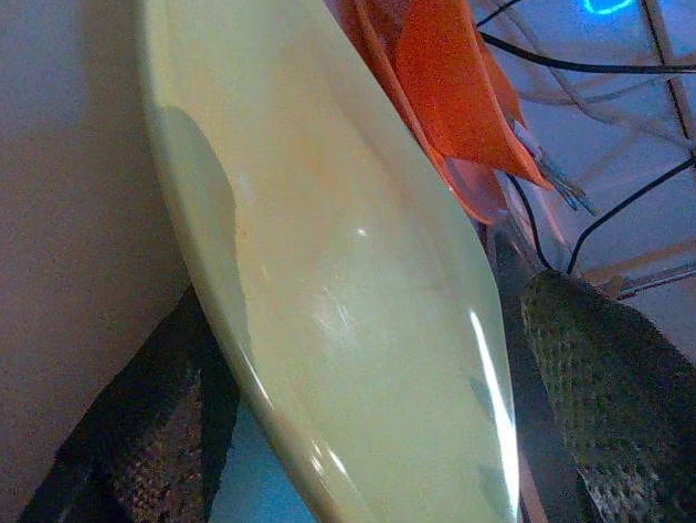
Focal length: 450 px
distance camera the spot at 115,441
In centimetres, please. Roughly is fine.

6 centimetres.

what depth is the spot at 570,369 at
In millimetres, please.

80 millimetres.

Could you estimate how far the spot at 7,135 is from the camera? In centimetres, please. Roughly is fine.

8 centimetres.

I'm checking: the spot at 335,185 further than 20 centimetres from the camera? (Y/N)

N.

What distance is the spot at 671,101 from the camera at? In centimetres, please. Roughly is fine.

47 centimetres.

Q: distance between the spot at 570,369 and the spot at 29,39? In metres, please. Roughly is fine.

0.12 metres.

